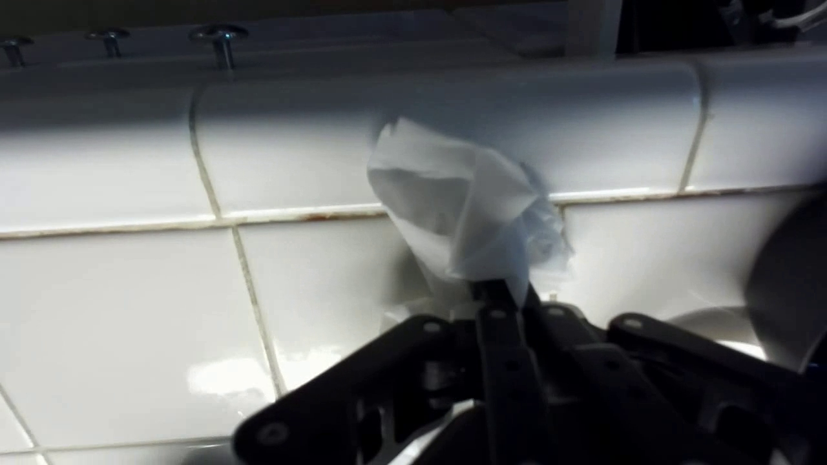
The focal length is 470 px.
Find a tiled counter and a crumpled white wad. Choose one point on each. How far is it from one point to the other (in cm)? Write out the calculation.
Tiled counter: at (123, 316), depth ≈ 17.6 cm
Crumpled white wad: at (453, 213), depth ≈ 14.7 cm
Gap across the image ≈ 12.6 cm
Depth gap = 17.6 - 14.7 = 2.9 cm
Total distance = √(gap across the image² + depth gap²) = √(12.6² + 2.9²) = 12.9 cm
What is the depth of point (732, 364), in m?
0.104
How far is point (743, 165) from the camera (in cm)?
15.3
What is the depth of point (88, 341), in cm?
18.1
